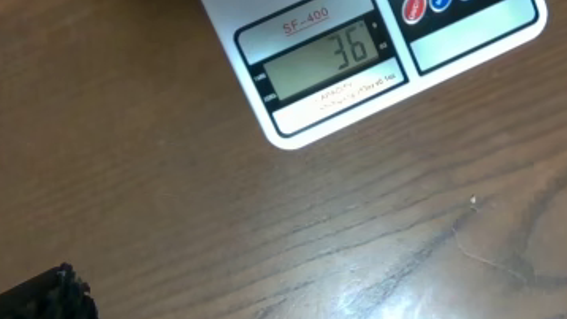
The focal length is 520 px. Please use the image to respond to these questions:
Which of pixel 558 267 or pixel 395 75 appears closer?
pixel 395 75

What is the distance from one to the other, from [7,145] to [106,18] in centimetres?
7.8

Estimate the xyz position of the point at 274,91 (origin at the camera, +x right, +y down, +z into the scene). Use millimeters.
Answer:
(-4, -32, 240)

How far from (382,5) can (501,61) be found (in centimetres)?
7.2

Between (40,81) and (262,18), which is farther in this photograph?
(40,81)

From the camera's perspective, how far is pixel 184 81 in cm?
25.8

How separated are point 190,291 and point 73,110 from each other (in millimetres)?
106

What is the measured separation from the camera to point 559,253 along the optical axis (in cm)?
26.0

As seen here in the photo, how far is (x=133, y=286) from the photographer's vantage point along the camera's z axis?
0.267 m

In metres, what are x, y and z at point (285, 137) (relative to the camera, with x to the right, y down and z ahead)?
(0.002, -0.011, 0.244)

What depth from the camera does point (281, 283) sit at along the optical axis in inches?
10.46

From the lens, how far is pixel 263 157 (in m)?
0.261

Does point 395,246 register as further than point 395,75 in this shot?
Yes

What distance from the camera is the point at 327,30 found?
23.5 centimetres

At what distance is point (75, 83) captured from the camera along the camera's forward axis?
25.9 centimetres

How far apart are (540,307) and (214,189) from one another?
0.591 ft

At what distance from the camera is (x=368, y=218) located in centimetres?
26.2

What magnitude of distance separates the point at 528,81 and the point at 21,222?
264mm

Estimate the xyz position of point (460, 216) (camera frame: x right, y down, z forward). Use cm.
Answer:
(9.1, 2.9, 26.0)

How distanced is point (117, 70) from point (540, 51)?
8.46 inches

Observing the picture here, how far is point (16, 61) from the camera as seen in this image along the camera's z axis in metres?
0.259
